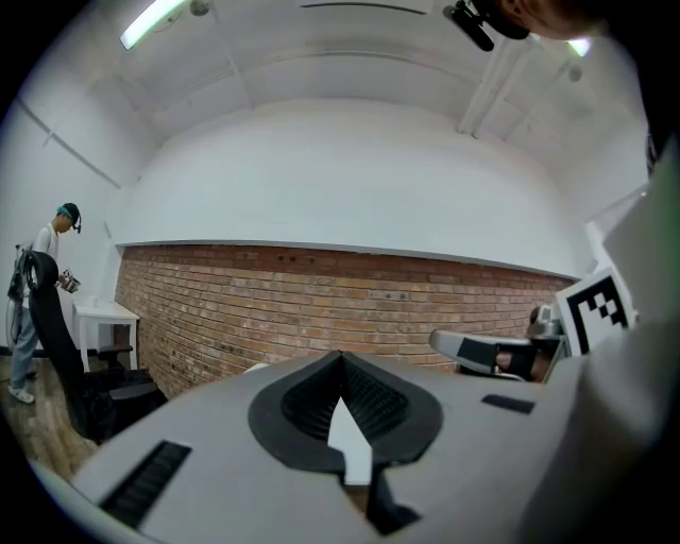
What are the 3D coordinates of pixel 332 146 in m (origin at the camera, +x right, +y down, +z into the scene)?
(-0.050, -0.884, 0.953)

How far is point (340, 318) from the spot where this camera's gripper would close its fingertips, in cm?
77.1

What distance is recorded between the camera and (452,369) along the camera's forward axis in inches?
30.17

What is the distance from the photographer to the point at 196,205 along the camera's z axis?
89.1 cm

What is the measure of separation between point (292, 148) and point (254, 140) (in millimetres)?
414

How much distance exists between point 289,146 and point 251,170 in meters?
0.332

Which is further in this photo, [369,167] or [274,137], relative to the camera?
[274,137]

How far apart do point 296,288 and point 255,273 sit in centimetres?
28.6

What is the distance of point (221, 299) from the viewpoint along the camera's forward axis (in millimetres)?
887

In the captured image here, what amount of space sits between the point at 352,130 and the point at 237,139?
1.001 metres

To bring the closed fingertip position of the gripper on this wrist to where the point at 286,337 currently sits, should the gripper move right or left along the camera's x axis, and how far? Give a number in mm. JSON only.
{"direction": "left", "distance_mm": 302}

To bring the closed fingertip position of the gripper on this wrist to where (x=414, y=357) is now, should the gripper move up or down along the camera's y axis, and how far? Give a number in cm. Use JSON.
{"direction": "down", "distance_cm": 42.9}

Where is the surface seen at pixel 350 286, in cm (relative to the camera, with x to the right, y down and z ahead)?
(6.1, 8.0, 89.6)

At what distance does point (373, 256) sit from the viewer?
3.060 feet

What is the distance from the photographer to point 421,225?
2.658 feet

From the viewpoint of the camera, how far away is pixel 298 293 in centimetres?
89.0

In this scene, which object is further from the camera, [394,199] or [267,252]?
[267,252]

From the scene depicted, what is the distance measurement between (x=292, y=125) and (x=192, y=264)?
1360 millimetres

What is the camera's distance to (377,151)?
0.930 m

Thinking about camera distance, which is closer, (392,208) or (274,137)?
(392,208)

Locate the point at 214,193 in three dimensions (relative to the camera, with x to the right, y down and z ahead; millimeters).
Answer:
(-886, -557, 902)

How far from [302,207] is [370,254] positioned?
0.474 metres

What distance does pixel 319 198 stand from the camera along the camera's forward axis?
857mm

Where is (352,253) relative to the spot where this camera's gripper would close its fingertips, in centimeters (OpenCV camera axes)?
(6.8, -16.5, 82.9)

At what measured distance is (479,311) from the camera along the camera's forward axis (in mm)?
841
